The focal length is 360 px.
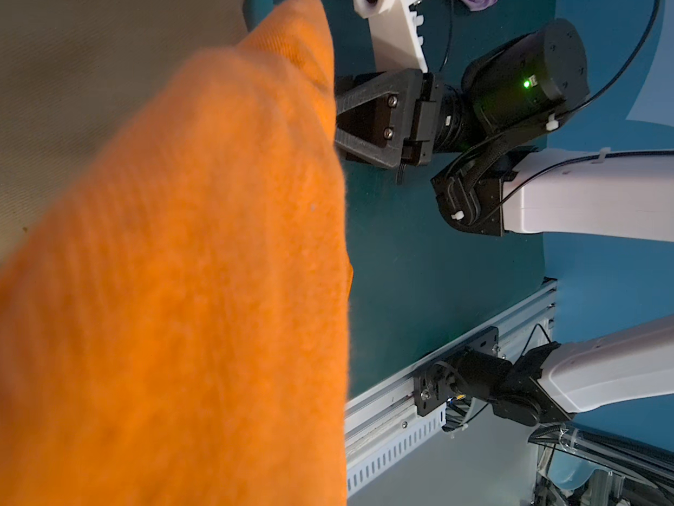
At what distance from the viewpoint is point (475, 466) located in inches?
27.11

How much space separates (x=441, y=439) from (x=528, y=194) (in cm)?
39.2

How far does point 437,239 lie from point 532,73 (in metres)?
0.234

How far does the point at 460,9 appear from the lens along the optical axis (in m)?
0.503

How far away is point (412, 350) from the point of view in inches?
20.82

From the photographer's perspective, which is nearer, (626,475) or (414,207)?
(414,207)

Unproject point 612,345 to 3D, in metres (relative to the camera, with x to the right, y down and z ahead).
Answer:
(0.270, 0.090, 0.423)

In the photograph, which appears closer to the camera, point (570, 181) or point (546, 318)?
point (570, 181)

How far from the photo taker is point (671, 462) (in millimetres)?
714

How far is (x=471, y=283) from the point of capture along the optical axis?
60.6 centimetres

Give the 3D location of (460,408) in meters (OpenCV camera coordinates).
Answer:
(0.188, 0.233, 0.612)

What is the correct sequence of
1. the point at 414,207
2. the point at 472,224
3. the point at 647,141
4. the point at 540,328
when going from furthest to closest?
the point at 540,328 → the point at 647,141 → the point at 414,207 → the point at 472,224

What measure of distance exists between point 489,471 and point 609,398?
0.381 m

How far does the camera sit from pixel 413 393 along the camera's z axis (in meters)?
0.539

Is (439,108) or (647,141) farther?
(647,141)

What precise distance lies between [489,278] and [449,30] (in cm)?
34.3

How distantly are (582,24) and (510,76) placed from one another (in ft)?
1.424

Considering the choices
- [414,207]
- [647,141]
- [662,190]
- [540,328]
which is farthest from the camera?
[540,328]

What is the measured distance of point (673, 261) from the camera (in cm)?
67.3

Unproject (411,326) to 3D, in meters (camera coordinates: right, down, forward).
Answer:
(0.095, 0.097, 0.519)

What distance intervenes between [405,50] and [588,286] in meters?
0.629

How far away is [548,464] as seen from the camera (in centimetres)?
84.8

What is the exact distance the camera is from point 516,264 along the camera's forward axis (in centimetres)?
69.1
